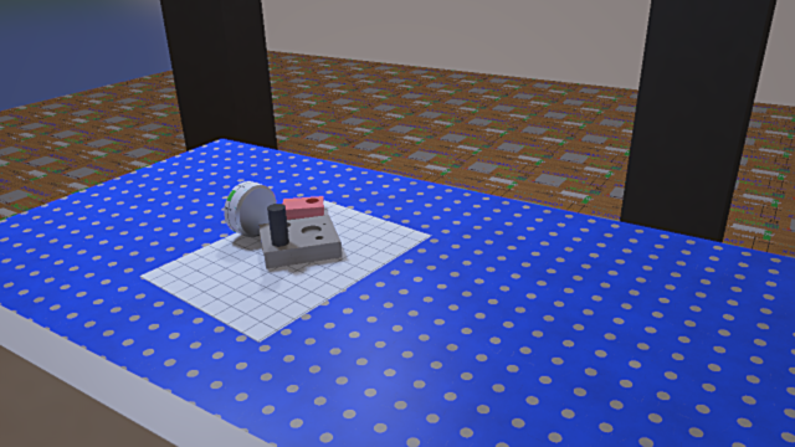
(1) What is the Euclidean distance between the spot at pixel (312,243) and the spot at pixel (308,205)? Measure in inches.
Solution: Approx. 6.3 in
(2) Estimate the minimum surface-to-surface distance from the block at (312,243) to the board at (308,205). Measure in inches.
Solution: Approx. 2.0 in
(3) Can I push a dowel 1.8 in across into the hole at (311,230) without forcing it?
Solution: Nope
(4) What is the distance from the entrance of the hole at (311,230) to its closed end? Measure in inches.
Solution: Approx. 0.3 in
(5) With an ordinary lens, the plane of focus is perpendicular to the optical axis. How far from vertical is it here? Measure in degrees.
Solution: Approx. 26°
